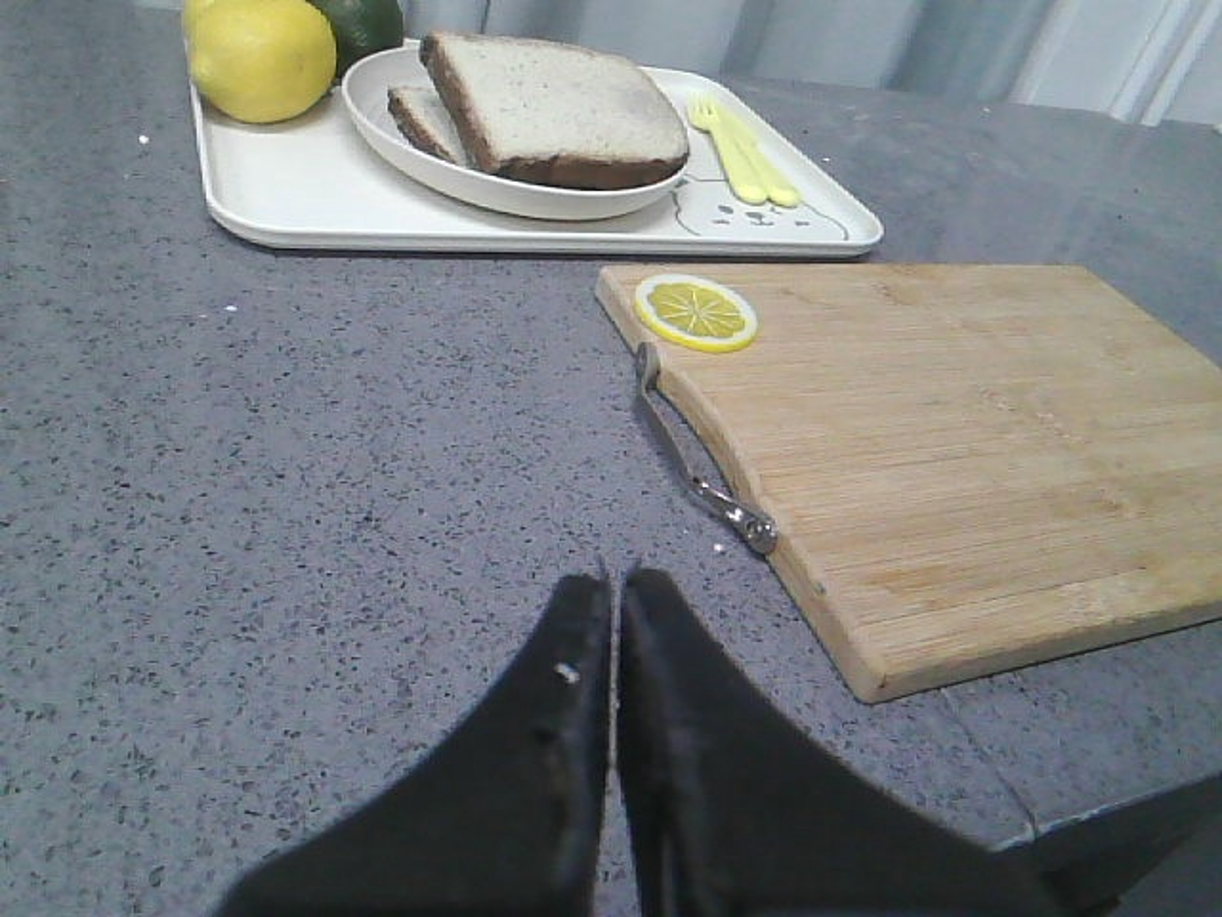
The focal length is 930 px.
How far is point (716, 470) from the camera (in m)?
0.36
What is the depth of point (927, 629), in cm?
30.0
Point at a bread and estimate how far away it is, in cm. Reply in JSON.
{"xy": [548, 113], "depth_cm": 49.4}
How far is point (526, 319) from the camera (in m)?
0.42
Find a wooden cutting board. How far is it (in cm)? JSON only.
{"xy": [978, 447], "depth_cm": 39.1}
